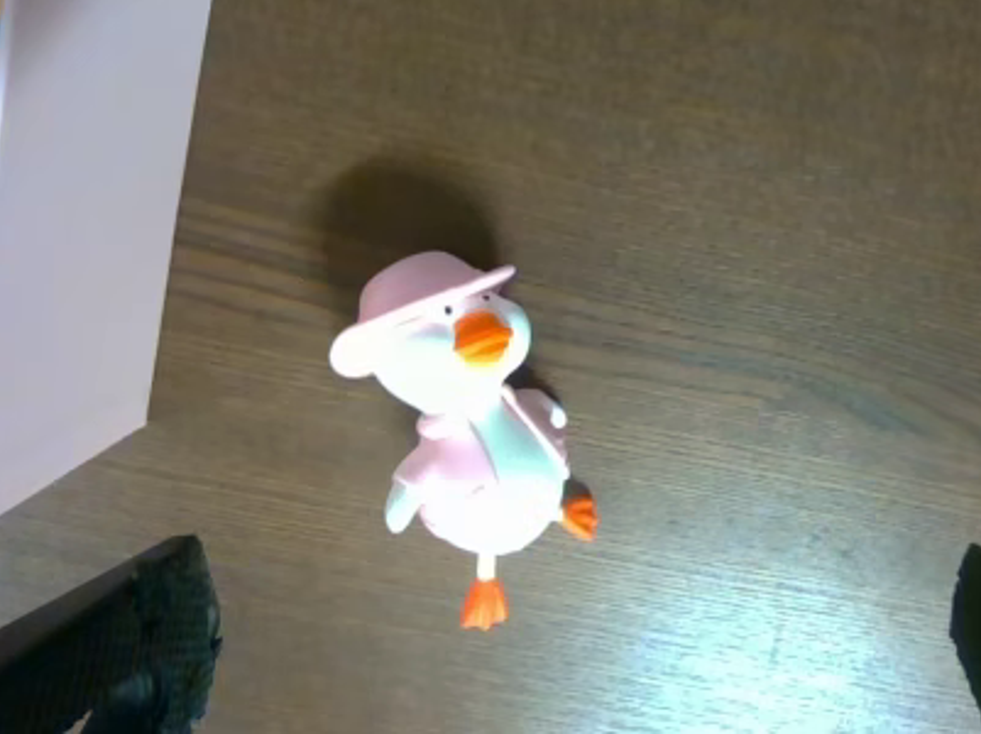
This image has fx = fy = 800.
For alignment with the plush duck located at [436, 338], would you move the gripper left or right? left
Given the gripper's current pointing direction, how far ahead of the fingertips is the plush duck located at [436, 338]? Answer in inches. 5.7
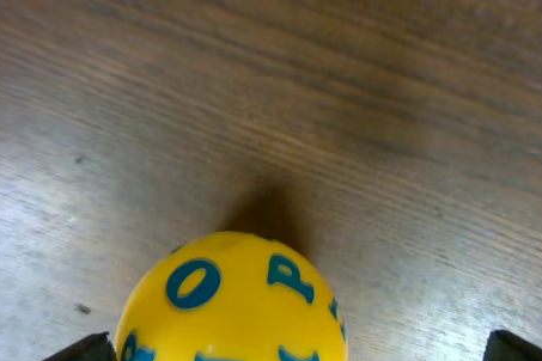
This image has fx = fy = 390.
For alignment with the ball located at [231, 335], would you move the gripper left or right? left
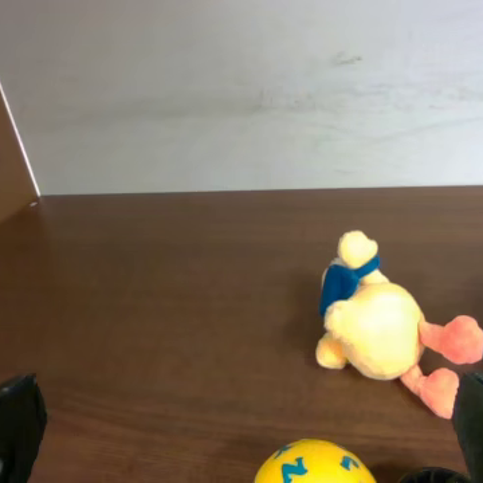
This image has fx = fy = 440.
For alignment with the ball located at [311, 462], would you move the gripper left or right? right
